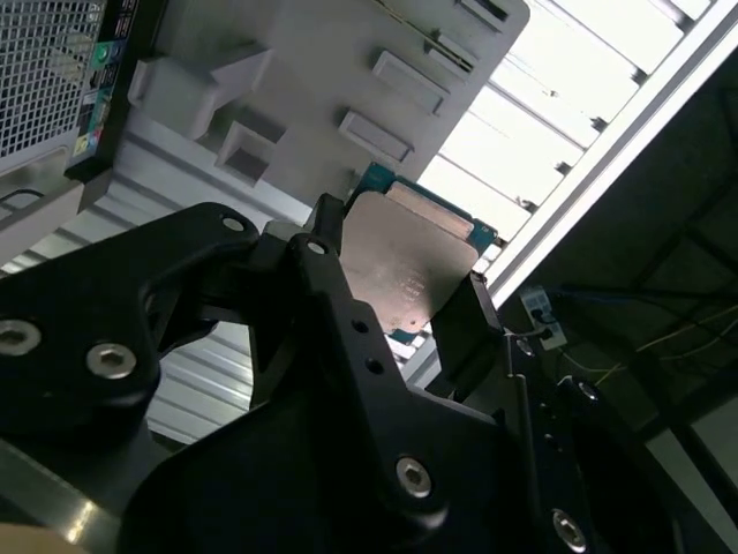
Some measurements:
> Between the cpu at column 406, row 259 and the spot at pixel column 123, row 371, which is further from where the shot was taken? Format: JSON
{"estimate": "cpu at column 406, row 259"}
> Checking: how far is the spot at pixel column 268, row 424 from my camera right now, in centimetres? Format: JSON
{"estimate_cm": 6.8}
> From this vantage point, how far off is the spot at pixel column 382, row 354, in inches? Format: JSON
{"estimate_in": 3.2}
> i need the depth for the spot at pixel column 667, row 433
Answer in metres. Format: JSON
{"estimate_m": 1.591}
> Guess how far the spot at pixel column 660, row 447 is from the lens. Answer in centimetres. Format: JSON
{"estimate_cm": 160.0}
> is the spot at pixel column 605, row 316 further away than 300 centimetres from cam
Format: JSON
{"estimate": false}
